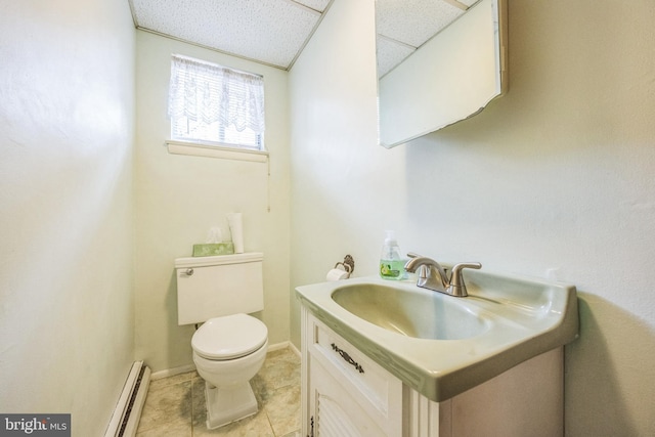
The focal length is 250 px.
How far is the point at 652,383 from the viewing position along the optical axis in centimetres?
45

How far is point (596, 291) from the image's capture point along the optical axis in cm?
52

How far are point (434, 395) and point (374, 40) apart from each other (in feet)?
4.36

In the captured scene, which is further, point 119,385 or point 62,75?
point 119,385

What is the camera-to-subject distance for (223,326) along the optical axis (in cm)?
139

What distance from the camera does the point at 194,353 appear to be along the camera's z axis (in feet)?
4.00

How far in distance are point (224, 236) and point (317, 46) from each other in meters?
1.45

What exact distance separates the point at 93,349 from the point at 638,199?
5.30 ft

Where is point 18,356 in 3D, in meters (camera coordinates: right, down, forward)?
(-0.66, 0.30, 0.53)

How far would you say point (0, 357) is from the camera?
0.48m

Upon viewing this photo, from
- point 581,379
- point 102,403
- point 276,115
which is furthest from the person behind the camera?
point 276,115

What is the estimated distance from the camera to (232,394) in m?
1.31

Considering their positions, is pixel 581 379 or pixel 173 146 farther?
pixel 173 146

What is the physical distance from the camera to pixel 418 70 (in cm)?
90

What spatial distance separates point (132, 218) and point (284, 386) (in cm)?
141

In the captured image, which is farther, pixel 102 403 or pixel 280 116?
pixel 280 116

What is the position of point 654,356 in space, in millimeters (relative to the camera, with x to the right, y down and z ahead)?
(594, 251, 450)

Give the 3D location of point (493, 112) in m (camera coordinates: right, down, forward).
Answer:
(0.46, -0.30, 0.69)

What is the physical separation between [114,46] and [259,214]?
47.2 inches

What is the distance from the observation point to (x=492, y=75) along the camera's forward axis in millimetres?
656

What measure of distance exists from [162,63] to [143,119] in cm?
42

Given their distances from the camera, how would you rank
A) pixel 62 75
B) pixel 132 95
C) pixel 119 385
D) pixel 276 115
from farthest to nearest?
pixel 276 115, pixel 132 95, pixel 119 385, pixel 62 75

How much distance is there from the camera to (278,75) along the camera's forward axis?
207 centimetres
